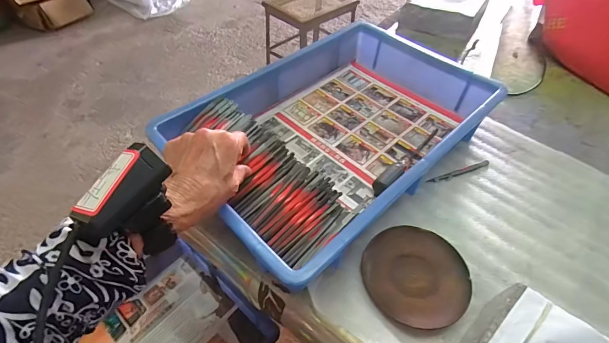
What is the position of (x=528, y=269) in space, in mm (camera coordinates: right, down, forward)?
(262, 115, 391)

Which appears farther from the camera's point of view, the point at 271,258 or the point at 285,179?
the point at 285,179

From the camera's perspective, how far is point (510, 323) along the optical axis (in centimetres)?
29.5

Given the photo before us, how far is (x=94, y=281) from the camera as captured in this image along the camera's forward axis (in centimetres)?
24.3

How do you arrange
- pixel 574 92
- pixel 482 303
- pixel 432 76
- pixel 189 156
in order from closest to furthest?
pixel 189 156, pixel 482 303, pixel 432 76, pixel 574 92

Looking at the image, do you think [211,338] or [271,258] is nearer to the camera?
[271,258]

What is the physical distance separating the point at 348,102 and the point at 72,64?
155.7 centimetres

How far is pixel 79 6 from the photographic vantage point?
5.866 ft

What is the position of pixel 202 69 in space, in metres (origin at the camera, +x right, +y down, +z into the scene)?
(-0.486, -0.484, 1.586)

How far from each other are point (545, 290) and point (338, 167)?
0.281 meters

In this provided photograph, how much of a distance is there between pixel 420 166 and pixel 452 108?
0.224 metres

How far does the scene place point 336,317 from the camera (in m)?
0.337

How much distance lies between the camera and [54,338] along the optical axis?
0.779 ft

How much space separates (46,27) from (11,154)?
0.887 meters

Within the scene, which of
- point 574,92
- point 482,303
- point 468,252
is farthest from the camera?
point 574,92

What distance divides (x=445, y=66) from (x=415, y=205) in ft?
0.812

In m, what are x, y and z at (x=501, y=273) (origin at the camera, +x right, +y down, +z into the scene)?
(0.228, 0.118, 0.385)

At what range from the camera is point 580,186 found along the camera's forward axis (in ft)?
1.534

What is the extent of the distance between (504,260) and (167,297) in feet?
1.882

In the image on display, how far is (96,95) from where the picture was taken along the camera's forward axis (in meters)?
1.394

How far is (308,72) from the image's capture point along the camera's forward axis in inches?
22.97

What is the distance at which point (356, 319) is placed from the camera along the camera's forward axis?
333 mm

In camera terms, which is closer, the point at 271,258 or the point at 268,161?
the point at 271,258
